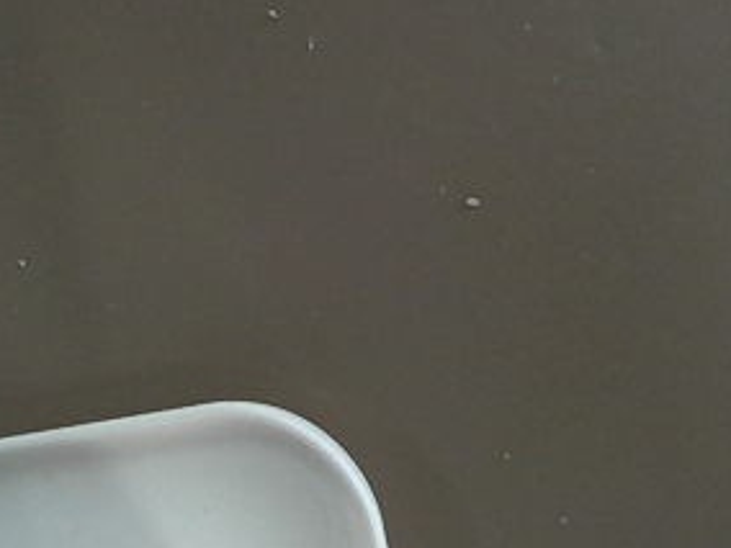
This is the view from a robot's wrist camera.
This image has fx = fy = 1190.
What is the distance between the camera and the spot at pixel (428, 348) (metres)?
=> Its depth is about 0.269 metres.
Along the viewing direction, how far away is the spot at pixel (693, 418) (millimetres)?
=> 258 millimetres from the camera.
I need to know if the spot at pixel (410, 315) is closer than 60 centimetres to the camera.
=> Yes.
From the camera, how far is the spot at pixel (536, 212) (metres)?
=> Around 0.260 metres.
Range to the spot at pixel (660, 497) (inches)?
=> Maybe 10.3 inches.
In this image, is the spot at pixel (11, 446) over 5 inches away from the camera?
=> Yes.
